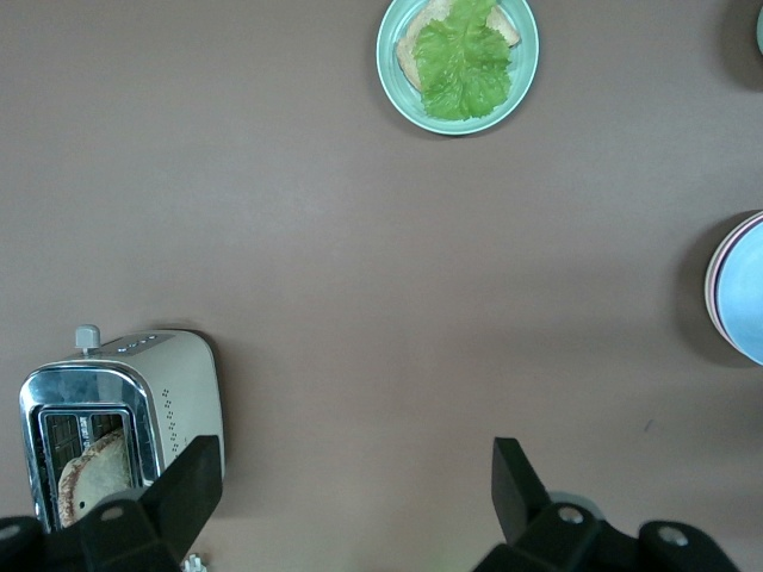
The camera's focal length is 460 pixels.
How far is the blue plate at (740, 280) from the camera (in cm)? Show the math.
Physical span ≈ 13.6 cm
Edges: (739, 238), (739, 349)
Span in the image = 349 - 238 = 111 px
Distance = focal length · physical span / span in the image = 460 · 13.6 / 111 = 56.4 cm
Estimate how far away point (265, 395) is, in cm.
66.3
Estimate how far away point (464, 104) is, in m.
0.57
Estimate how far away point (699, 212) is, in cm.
59.5
